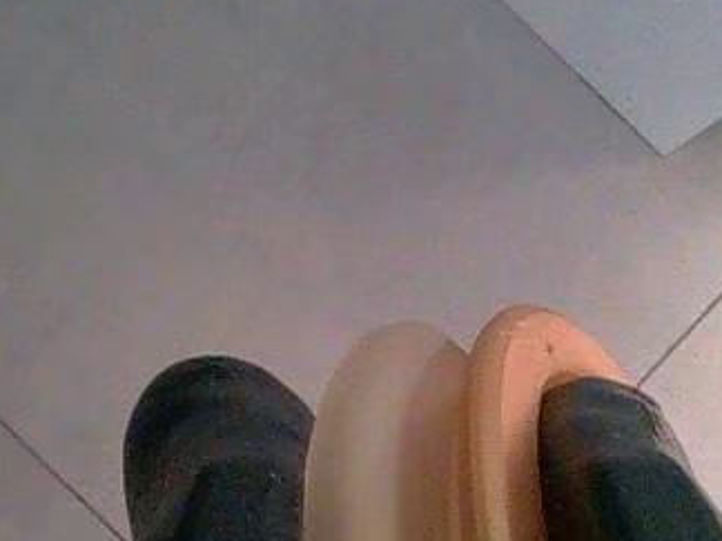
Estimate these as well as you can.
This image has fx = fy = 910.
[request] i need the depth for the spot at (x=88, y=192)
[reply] 67.4 cm
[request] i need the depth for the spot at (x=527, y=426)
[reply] 8.2 cm
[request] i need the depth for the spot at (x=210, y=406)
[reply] 9.6 cm
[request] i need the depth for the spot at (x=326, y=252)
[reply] 67.4 cm
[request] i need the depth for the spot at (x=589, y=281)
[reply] 67.8 cm
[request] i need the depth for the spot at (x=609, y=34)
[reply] 62.3 cm
